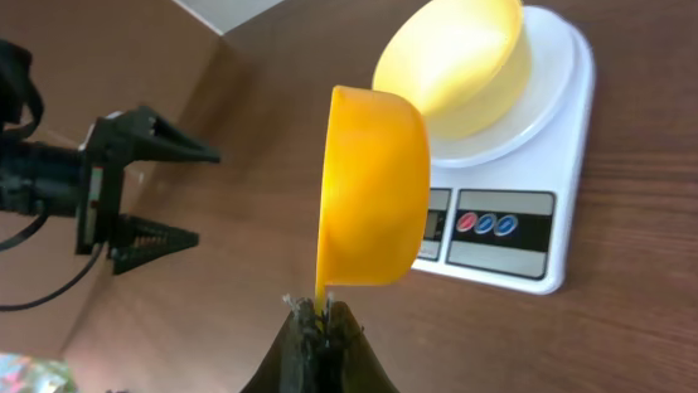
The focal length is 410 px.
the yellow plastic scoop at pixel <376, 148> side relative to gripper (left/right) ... right
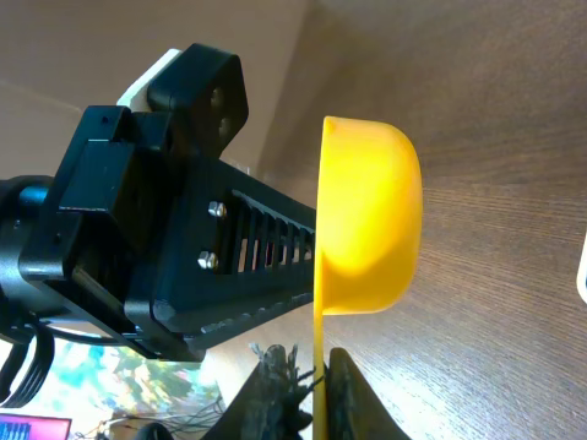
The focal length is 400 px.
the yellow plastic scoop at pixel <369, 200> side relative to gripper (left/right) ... right
